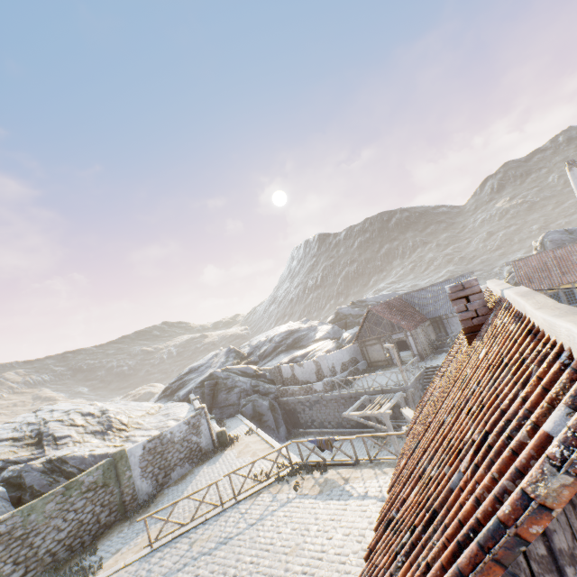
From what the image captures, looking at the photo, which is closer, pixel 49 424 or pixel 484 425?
pixel 484 425

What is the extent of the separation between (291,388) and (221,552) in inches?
733

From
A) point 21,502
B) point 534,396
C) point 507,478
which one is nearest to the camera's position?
point 507,478

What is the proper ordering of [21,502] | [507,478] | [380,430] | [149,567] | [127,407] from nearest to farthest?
[507,478], [149,567], [21,502], [380,430], [127,407]

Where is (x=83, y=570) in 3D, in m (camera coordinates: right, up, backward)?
(-8.04, -11.04, -11.30)

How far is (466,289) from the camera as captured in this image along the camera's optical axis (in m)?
5.30

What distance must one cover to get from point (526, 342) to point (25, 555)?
19.0 metres

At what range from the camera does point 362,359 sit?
97.3 feet

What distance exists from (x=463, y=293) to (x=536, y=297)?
245 cm

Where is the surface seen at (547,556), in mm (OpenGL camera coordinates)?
(1717, -1777, -1911)

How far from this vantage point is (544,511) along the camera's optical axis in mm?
1373

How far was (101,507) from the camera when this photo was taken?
1427 cm

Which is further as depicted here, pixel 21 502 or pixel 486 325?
pixel 21 502

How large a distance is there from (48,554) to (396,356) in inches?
826

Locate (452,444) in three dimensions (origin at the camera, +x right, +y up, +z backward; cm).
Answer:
(174, -166, -307)

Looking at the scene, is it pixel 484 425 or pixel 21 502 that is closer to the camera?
pixel 484 425

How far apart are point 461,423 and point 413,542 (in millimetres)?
1255

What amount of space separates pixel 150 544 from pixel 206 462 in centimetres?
730

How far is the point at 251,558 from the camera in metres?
9.23

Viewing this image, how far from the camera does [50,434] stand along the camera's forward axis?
2020 centimetres

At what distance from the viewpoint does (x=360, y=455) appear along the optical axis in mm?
19891

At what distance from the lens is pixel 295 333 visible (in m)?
43.5

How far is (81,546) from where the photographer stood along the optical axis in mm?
13227
